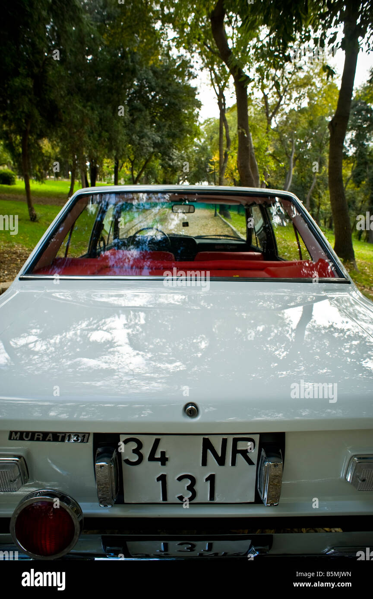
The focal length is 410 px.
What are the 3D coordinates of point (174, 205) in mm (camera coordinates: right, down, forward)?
(-80, -639, 2764)

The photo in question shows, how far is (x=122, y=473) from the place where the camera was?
132 centimetres

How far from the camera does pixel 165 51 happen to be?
51.1 feet

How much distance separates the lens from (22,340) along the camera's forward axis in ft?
5.21

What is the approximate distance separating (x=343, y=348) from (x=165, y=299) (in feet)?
2.75

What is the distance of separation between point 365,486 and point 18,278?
6.47 feet

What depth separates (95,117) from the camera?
16953 millimetres

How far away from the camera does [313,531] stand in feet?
4.42

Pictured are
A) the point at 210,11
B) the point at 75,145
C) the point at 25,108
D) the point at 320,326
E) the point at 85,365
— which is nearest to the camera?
the point at 85,365

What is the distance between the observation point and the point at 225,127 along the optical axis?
2412 centimetres

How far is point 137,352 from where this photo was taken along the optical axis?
58.7 inches

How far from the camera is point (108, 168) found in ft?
144

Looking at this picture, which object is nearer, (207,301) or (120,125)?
(207,301)

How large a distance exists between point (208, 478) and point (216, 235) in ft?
9.95

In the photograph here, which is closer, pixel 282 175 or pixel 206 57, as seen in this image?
pixel 206 57

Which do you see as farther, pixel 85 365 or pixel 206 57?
pixel 206 57

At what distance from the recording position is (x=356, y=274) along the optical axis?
32.0ft

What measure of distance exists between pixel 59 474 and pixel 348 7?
221 inches

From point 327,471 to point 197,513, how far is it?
1.47ft

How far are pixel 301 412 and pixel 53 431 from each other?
773 mm

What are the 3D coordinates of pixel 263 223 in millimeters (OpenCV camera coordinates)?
(623, -610, 3281)

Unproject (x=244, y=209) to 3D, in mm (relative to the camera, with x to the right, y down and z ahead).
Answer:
(465, -719, 3240)

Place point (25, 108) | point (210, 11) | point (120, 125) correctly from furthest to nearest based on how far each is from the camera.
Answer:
1. point (120, 125)
2. point (25, 108)
3. point (210, 11)
